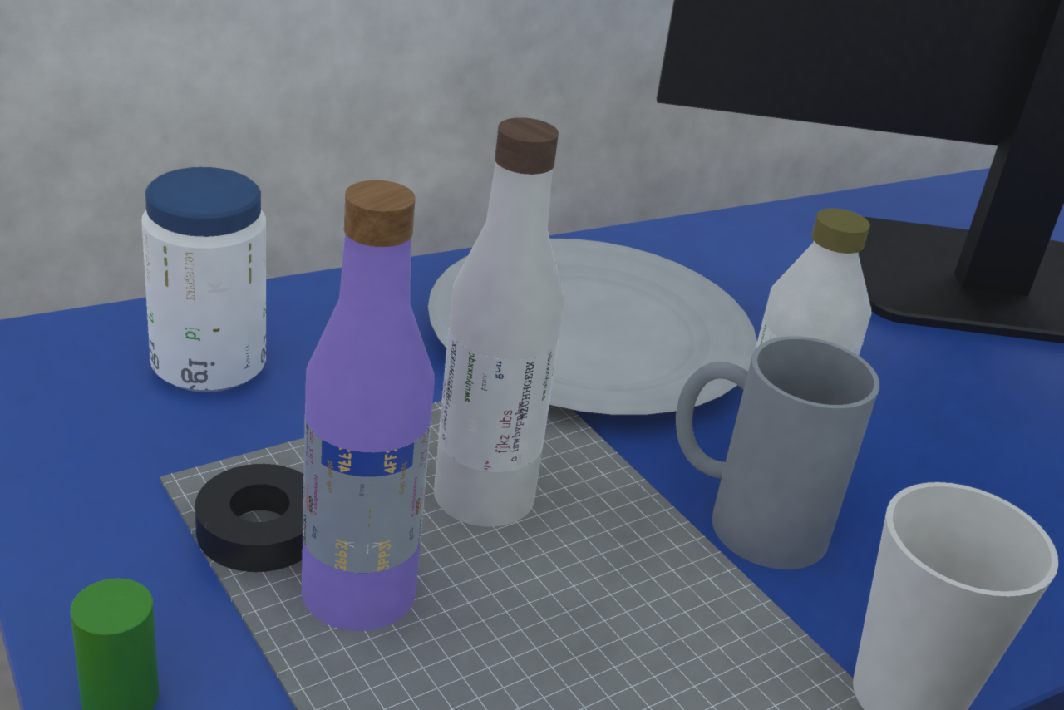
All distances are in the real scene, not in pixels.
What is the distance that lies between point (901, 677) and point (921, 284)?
0.484 meters

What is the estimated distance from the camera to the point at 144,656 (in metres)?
0.562

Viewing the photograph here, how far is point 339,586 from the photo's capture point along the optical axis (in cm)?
62.2

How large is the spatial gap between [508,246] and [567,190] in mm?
669

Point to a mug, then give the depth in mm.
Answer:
[785, 446], 675 mm

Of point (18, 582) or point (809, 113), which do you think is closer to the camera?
point (18, 582)

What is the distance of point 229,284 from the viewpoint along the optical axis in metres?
0.754

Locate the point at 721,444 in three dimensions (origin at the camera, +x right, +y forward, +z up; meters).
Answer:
(0.124, 0.814, -0.058)

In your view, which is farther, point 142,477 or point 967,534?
point 142,477

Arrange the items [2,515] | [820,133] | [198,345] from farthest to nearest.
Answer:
1. [820,133]
2. [198,345]
3. [2,515]

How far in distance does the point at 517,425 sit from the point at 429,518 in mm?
84

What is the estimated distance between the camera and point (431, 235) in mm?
1236

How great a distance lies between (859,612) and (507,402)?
0.751ft

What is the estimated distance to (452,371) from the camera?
0.675m

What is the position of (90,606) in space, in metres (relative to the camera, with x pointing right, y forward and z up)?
(-0.196, 0.554, -0.111)

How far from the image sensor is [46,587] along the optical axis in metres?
0.642

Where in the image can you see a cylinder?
(115, 646)

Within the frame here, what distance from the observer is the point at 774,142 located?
1.397 meters

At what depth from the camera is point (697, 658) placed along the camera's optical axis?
0.648 m
